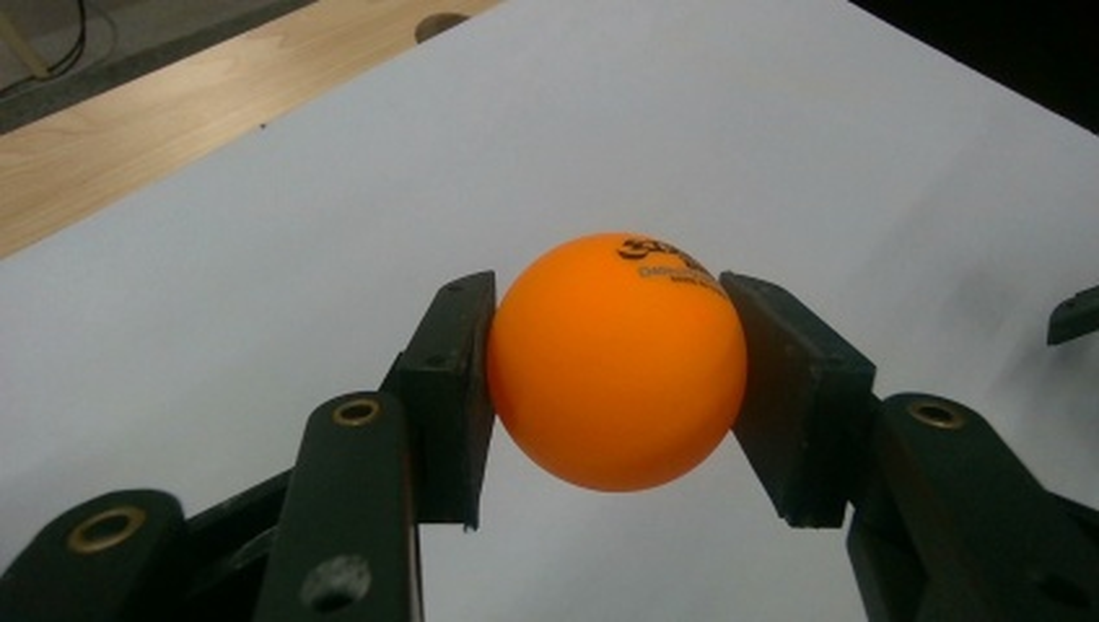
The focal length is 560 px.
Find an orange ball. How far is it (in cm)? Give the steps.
Location: (615, 335)
Endpoints: (488, 362), (745, 362)
Size in pixels = 745 - 488 = 257 px
Real size ≈ 4.1 cm
Distance from the camera = focal length × real size / size in pixels = 560 × 4.1 / 257 = 8.9 cm
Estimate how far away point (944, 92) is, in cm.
38.5
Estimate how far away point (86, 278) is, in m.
0.254
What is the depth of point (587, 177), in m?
0.314
